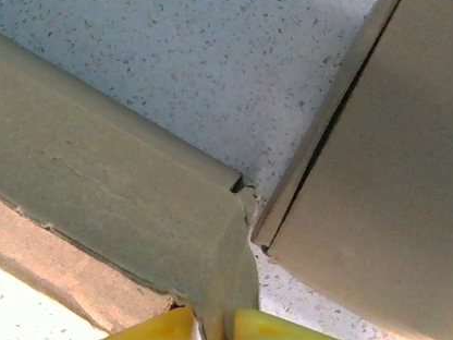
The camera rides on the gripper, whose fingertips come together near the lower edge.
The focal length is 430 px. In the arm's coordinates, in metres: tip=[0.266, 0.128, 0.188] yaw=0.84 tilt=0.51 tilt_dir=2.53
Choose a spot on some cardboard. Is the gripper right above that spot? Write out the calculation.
Cardboard: at (418, 220)
Where the gripper would land: (231, 238)
Gap right in the picture ~ 0.094 m
Gap up in the picture ~ 0.015 m
Picture right, in the arm's axes = (cos(yaw), sin(yaw)) = (cos(0.84), sin(0.84)) = (0.667, 0.745)
Picture up, in the arm's axes = (-sin(yaw), cos(yaw)) = (-0.745, 0.667)
Move = gap right * picture right + gap up * picture up = 0.094 * (0.667, 0.745) + 0.015 * (-0.745, 0.667) = (0.052, 0.080) m
New position = tip + move = (0.266, 0.128) + (0.052, 0.080) = (0.318, 0.208) m
Distance to move = sqrt(0.052**2 + 0.080**2) = 0.095 m
Lined up (within 0.02 m)? 0.095 >= 0.02, so no
